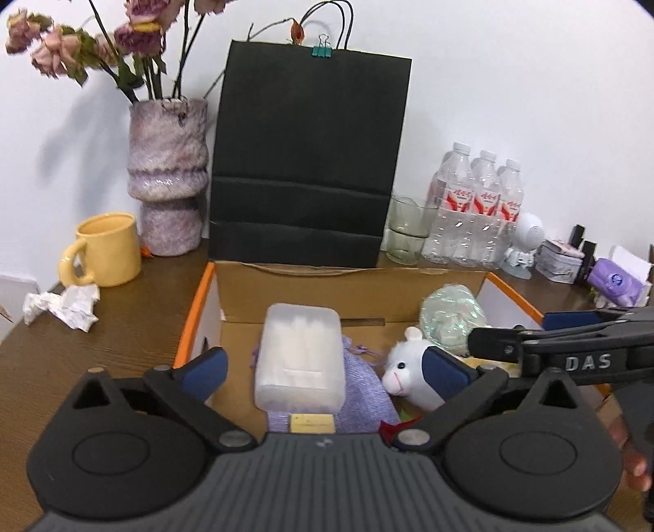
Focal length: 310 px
A string stretched from the spot at (415, 177) to the spot at (240, 516) would measure 22 inches.
The spot at (256, 100) lies at a distance from the spot at (98, 338) of about 14 inches.
From the viewpoint of this photo, the spot at (415, 177) is 21 inches away.
The distance from the camera to the spot at (98, 338) is 10 inches.
Of the spot at (240, 516) and the spot at (256, 100), the one with the larger depth is the spot at (256, 100).
Looking at the spot at (486, 293) and the spot at (92, 359), the camera sits closer to the spot at (92, 359).
Measured from the camera, the spot at (276, 54) is 13 inches away.
